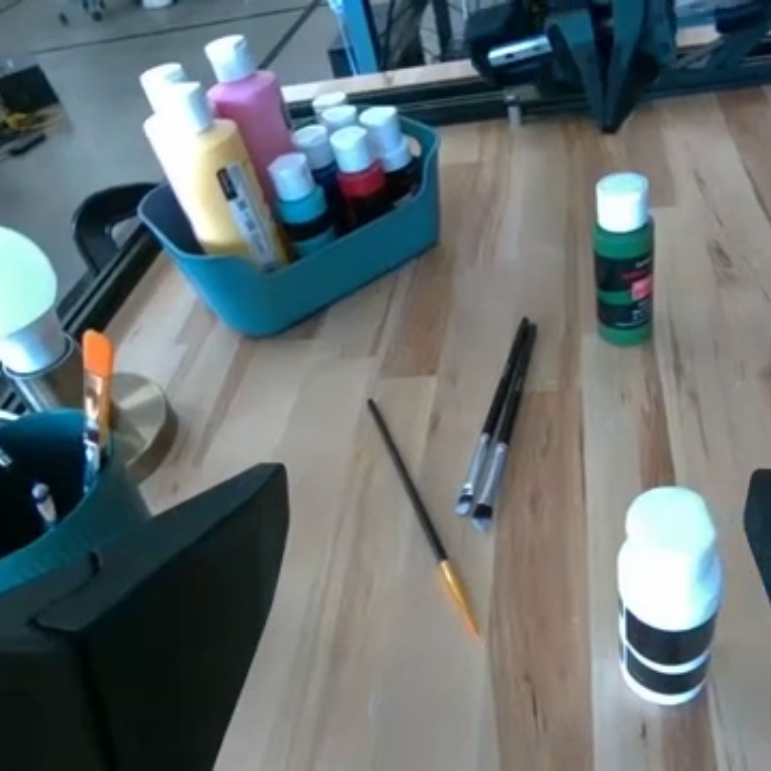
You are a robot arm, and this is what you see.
- Compare the depth of the white-capped bottle seen at x=671, y=560 and the green bottle seen at x=622, y=234. Which is farther?
= green bottle
- Can you measure the green bottle seen at x=622, y=234 to the black label seen at x=664, y=649? In cm, please. Number only.
= 22.0
- Work out how long the green bottle seen at x=622, y=234 is. In cm, please. Number only.
= 10.0
- i need the depth for the black label seen at x=664, y=649
In cm, please. Number only.
= 23.6
